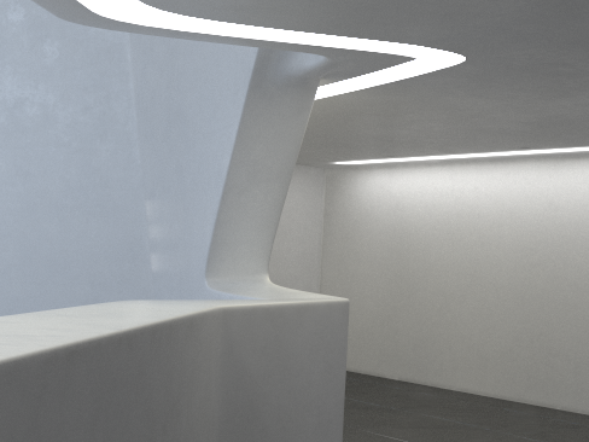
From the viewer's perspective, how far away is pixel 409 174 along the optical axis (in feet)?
63.0

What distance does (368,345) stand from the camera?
19.7m

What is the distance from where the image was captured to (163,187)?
1327cm

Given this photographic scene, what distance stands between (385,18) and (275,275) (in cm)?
1274

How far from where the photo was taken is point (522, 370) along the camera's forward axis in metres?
17.0

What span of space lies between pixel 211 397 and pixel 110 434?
2.89 m

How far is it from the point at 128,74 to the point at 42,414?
1041 cm

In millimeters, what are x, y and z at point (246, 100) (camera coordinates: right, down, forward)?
(-484, -1206, 10781)

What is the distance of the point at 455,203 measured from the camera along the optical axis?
1831 centimetres

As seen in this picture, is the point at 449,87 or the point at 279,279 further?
the point at 279,279

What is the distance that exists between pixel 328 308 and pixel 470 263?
8.52 meters

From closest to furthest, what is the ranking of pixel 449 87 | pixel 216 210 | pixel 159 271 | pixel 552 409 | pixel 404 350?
pixel 449 87 → pixel 216 210 → pixel 159 271 → pixel 552 409 → pixel 404 350

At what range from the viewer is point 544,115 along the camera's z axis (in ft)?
41.1

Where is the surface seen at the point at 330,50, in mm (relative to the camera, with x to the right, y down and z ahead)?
(292, -1426, 9016)

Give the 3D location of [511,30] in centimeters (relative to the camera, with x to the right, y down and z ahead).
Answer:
(162, -143, 821)

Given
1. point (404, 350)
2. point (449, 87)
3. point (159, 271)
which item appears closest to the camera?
point (449, 87)

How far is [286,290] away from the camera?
37.2 ft

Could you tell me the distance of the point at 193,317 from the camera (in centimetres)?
731

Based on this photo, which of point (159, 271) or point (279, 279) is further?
point (279, 279)

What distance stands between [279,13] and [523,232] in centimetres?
1039

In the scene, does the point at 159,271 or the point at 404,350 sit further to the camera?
the point at 404,350

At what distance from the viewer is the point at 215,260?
11967mm

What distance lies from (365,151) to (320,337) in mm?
8227
